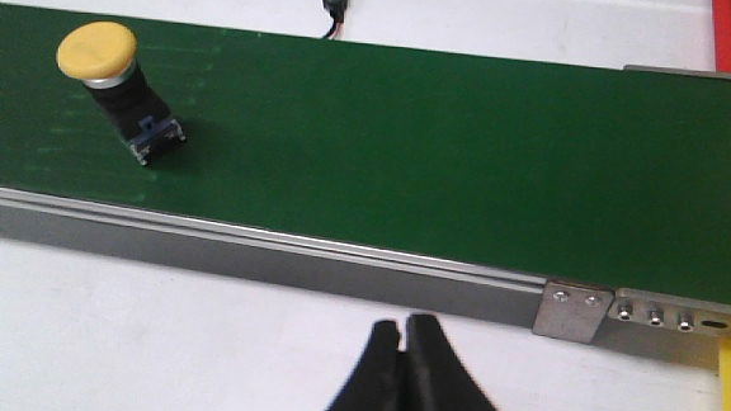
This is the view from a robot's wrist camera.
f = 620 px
the yellow button breadth ... 1.4 inches
the belt located at (444, 149) to the yellow button located at (97, 48) dist ... 7.3 inches
